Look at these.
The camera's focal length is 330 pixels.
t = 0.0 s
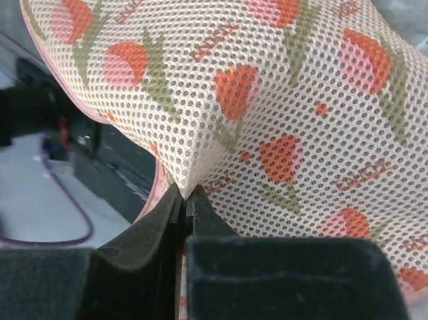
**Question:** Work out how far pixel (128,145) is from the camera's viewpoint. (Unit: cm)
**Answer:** Around 35.9 cm

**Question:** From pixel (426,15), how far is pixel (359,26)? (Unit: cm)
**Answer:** Around 5.7 cm

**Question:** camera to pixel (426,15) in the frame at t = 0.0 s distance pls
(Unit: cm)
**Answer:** Around 17.2 cm

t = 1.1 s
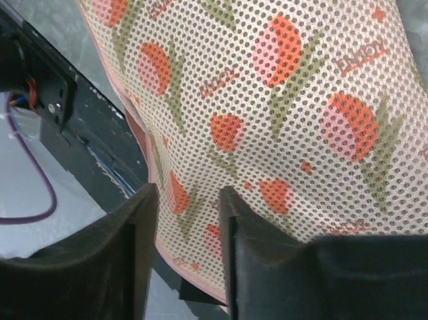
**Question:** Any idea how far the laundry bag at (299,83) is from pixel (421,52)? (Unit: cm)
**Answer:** Around 6.4 cm

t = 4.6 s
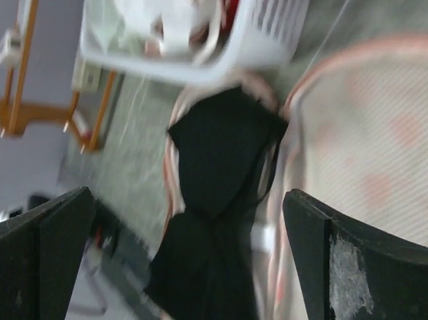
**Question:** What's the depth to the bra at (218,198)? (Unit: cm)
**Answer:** Around 32.1 cm

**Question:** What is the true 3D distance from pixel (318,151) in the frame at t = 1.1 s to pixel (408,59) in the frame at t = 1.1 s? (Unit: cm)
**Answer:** Around 5.3 cm

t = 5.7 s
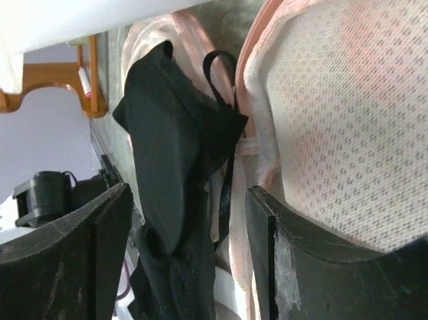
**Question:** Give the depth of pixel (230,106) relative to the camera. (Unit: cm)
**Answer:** Around 15.7 cm

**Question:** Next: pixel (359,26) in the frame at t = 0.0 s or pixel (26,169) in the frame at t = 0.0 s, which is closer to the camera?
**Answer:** Pixel (359,26) in the frame at t = 0.0 s

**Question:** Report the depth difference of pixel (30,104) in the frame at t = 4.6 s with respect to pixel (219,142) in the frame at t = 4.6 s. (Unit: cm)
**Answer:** Around 34.4 cm

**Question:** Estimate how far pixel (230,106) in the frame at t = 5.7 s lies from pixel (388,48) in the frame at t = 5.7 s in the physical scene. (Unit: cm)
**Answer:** Around 7.3 cm

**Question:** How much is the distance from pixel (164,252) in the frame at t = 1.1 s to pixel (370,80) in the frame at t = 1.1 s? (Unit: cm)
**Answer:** Around 16.7 cm

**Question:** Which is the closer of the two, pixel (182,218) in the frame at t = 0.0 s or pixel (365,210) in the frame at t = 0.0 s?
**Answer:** Pixel (182,218) in the frame at t = 0.0 s

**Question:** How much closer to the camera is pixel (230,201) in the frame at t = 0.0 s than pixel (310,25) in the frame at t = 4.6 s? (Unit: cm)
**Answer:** 14.2 cm

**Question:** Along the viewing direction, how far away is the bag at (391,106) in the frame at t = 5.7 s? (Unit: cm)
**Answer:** Around 10.3 cm

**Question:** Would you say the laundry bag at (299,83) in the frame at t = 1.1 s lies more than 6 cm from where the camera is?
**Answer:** Yes

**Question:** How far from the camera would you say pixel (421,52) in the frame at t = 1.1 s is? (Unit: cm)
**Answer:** Around 15.9 cm

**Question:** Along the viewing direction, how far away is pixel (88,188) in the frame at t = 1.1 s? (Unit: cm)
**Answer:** Around 37.0 cm

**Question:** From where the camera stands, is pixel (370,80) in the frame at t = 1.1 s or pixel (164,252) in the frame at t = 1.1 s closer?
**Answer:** Pixel (370,80) in the frame at t = 1.1 s

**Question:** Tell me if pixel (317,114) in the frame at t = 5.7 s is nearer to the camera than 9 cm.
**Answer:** No

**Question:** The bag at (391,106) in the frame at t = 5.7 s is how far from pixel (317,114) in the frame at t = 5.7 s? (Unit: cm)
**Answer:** Around 3.0 cm

